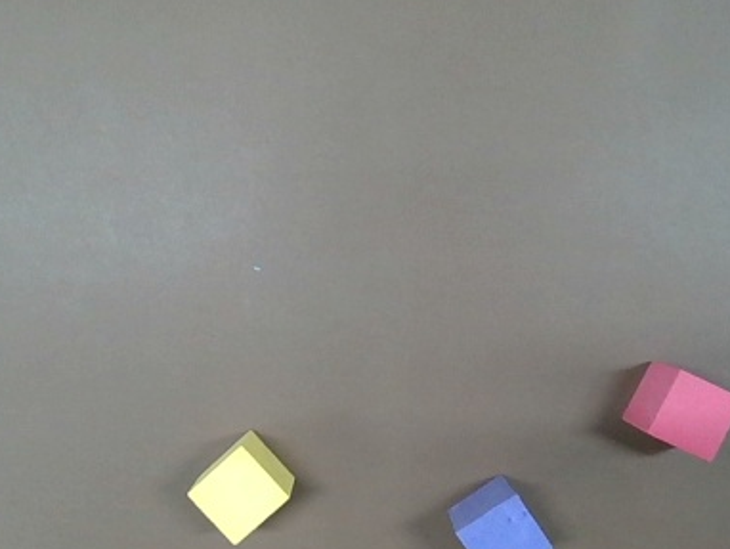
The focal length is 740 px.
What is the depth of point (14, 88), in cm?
64.3
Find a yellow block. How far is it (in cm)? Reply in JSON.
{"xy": [245, 484], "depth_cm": 61.7}
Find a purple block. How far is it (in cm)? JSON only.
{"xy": [495, 523], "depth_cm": 61.5}
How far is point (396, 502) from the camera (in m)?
0.679
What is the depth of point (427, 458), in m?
0.674
